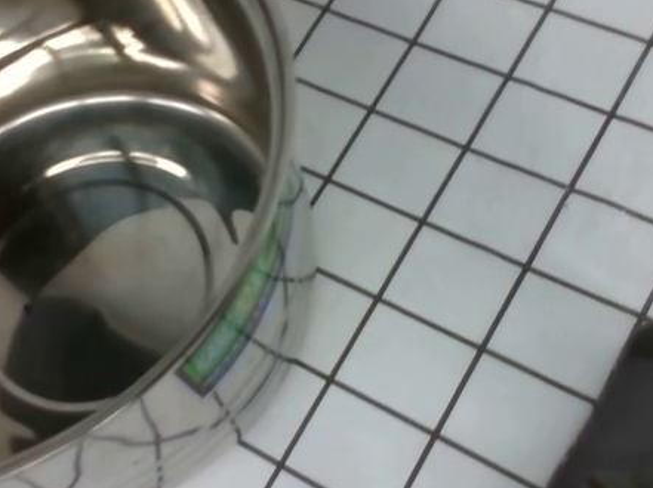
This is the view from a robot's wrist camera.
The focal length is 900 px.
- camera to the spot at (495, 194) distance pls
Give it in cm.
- 40.9 cm
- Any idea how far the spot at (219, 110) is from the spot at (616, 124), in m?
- 0.178 m
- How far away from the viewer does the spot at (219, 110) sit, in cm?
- 39.2 cm
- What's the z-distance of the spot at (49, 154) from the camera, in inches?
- 16.4 in
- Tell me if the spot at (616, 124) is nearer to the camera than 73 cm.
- yes
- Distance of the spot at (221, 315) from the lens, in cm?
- 25.9 cm
